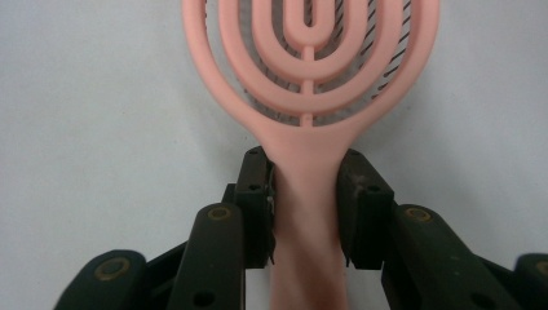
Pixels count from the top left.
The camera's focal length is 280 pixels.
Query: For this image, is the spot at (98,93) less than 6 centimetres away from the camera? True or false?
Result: false
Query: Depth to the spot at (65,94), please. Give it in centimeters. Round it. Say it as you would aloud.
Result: eleven centimetres
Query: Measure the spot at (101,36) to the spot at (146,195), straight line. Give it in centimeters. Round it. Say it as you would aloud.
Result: six centimetres
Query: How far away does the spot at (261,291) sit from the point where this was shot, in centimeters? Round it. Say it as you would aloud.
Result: eleven centimetres
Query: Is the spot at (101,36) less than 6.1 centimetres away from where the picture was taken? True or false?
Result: false
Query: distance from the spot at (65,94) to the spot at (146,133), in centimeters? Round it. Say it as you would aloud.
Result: three centimetres
